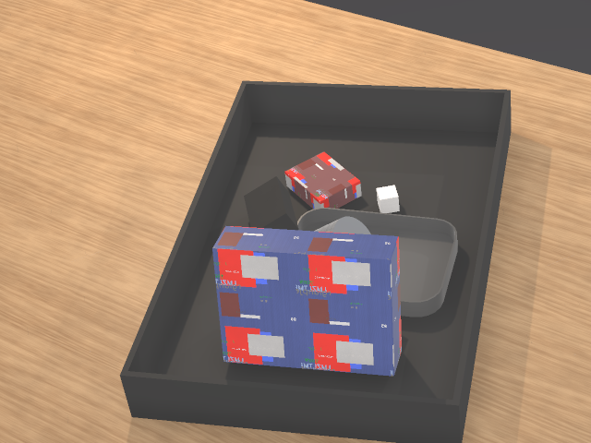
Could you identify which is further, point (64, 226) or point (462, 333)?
point (64, 226)

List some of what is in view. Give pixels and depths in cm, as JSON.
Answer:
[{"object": "cube", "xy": [388, 199], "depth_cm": 184.2}]

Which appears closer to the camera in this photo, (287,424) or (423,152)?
(287,424)

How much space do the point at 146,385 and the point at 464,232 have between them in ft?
1.635

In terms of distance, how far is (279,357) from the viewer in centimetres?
163.6

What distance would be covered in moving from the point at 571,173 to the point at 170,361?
24.69 inches

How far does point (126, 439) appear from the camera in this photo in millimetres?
1602

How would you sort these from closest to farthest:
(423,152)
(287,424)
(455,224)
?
(287,424)
(455,224)
(423,152)

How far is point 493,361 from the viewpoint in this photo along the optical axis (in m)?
1.632

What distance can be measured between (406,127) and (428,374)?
495 millimetres

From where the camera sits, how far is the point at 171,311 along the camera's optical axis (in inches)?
67.99

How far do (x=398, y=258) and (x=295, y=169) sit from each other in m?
0.360

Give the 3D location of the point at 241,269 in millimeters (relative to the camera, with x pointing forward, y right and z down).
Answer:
(1589, -64, 56)

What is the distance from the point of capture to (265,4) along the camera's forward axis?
231.6cm

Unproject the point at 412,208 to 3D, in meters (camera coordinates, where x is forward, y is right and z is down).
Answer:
(1.860, 0.162, -0.019)

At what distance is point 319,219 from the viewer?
1852 mm

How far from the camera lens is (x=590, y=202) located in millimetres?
1832

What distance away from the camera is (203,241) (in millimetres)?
1845
